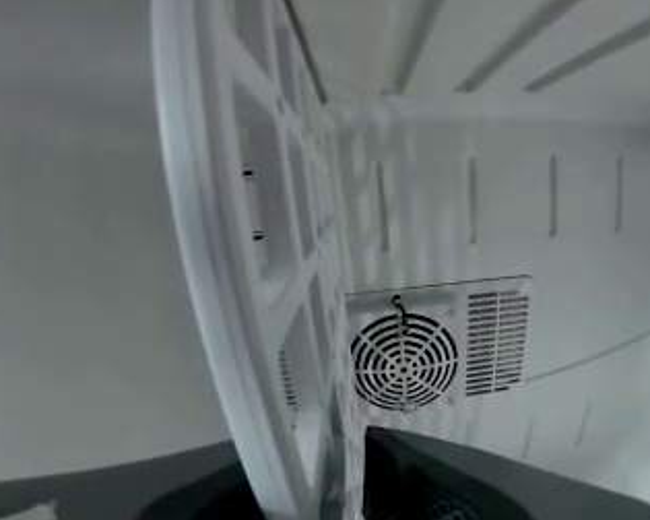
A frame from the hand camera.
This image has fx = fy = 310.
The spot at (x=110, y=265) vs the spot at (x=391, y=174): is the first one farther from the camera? Yes
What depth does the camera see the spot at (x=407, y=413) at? 0.221 metres
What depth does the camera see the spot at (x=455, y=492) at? 0.057 metres
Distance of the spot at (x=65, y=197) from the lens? 0.206 metres
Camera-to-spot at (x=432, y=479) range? 0.062 metres
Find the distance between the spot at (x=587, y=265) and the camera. 0.192 metres
